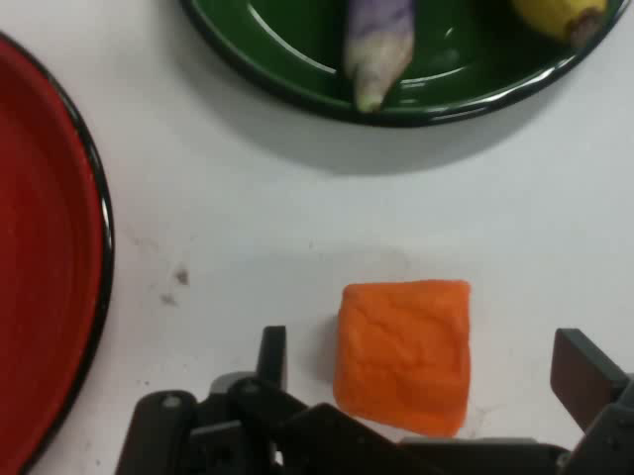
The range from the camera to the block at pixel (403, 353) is 8.0 inches.
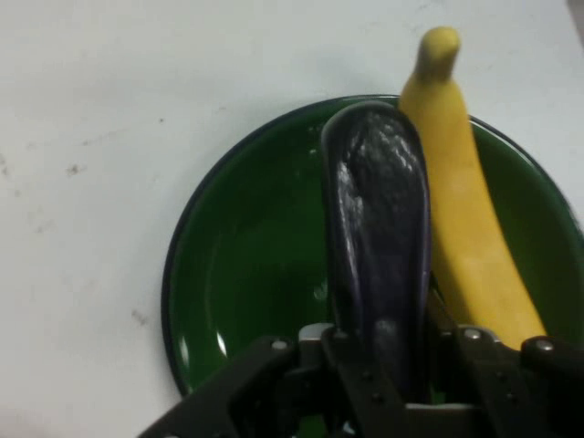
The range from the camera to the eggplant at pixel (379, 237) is 6.3 inches.
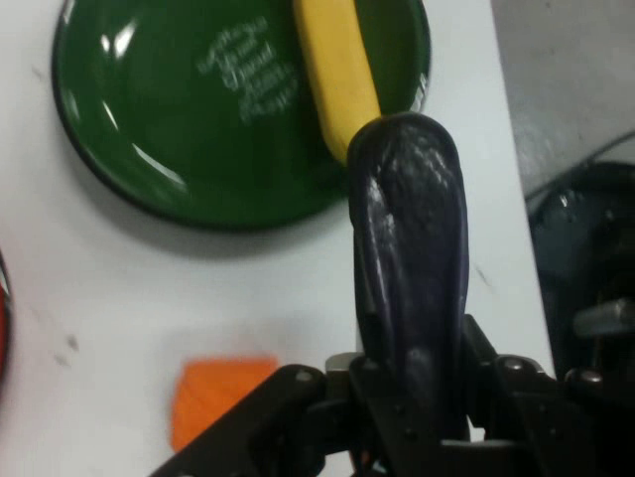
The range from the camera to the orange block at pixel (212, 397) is 11.3 inches.
